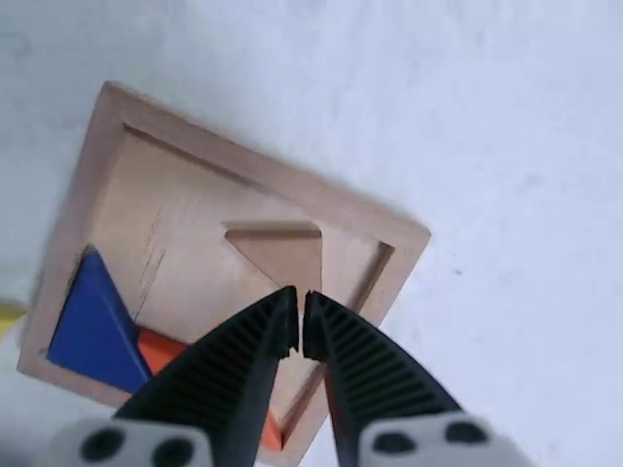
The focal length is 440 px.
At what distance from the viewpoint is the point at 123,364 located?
180mm

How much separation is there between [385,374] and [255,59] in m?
0.112

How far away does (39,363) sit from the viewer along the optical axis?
0.183 metres

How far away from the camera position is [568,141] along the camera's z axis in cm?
15.9

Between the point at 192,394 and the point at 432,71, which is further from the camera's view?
the point at 432,71

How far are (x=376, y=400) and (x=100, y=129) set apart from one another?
13.2cm

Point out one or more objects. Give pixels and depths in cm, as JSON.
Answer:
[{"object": "wood-coloured triangle", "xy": [276, 250], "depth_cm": 17.1}, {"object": "blue triangle", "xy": [91, 315], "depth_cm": 17.3}, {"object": "tray", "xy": [262, 161], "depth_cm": 15.9}]

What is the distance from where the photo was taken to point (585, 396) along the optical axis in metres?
0.195

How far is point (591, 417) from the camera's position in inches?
7.83

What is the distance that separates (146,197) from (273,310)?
0.078 metres

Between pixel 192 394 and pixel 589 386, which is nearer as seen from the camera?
pixel 192 394

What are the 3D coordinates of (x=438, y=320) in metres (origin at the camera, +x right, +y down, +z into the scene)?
(0.049, 0.036, 0.182)

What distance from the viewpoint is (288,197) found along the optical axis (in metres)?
0.164

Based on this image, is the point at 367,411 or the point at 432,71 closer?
the point at 367,411

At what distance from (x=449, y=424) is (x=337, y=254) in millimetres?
99

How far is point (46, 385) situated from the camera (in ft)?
0.628

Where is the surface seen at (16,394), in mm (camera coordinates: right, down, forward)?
(-134, 71, 193)

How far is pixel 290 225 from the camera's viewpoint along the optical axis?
0.168 meters
